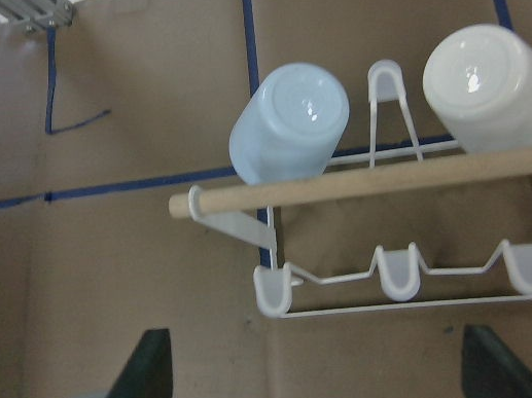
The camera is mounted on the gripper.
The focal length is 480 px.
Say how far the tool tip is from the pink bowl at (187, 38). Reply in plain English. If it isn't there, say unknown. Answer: unknown
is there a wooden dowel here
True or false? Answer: true
